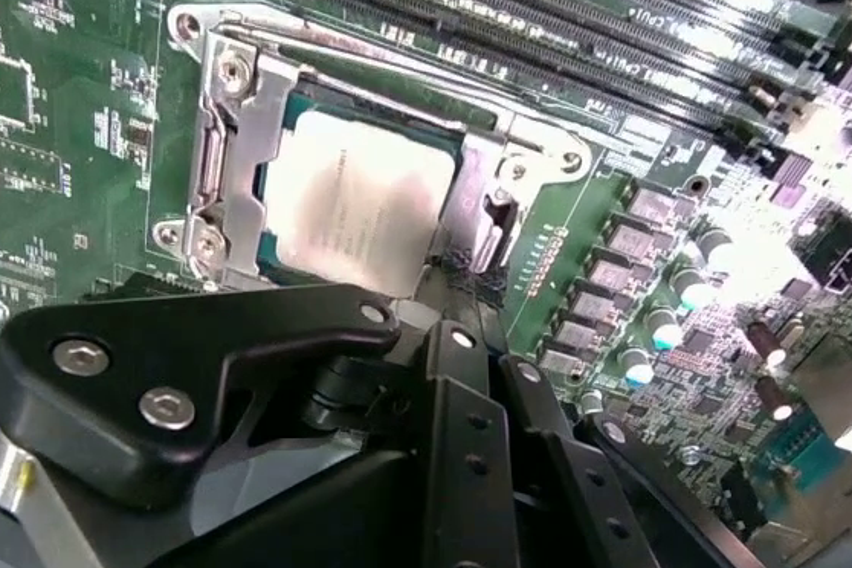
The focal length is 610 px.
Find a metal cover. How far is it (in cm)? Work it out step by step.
Location: (355, 191)
Edge pixels: (267, 175), (434, 230)
Span in the image = sqrt((434 - 267)^2 + (230 - 175)^2) = 176 px
True span: about 4.3 cm
Depth = focal length * true span / span in the image = 610 * 4.3 / 176 = 14.9 cm
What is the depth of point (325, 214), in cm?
15.2
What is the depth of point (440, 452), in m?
0.081
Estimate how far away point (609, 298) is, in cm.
16.2
